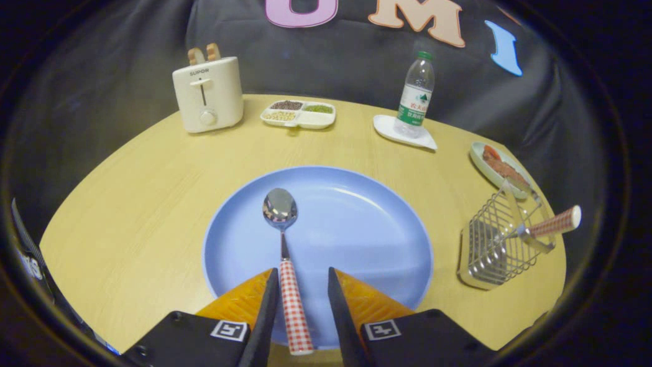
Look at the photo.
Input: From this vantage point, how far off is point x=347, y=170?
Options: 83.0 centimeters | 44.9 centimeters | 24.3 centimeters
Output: 24.3 centimeters
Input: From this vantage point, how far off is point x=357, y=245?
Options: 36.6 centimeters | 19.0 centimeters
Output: 19.0 centimeters
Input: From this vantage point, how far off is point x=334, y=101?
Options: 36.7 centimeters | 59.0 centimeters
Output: 59.0 centimeters
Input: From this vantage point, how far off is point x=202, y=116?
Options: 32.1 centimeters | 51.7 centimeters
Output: 32.1 centimeters
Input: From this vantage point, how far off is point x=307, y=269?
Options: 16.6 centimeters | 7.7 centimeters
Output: 16.6 centimeters
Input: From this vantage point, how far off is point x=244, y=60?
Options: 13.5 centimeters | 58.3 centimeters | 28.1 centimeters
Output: 58.3 centimeters
